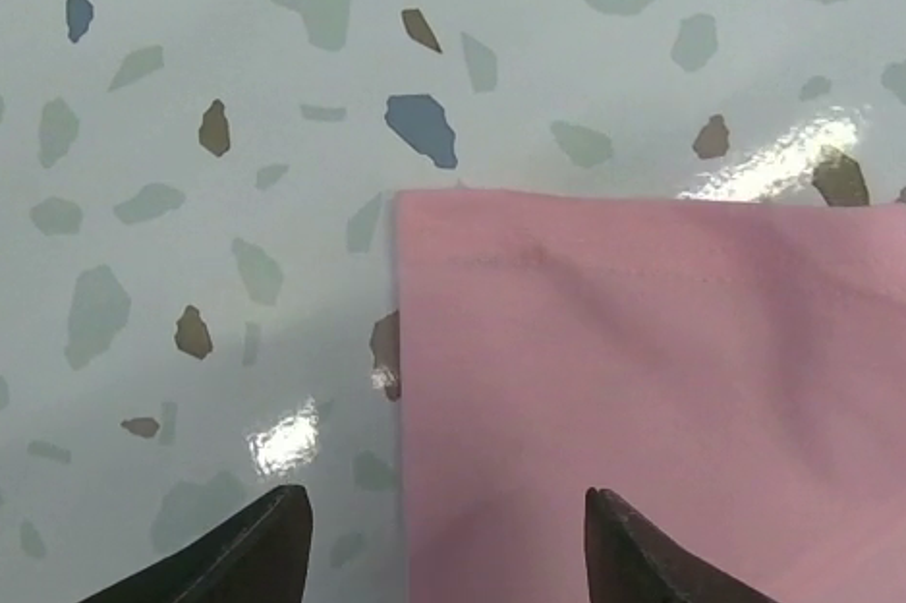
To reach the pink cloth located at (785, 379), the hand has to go right.
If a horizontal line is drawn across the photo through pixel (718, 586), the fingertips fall above it.
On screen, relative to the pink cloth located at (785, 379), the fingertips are lower.
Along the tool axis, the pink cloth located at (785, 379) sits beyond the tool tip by 4.2cm.
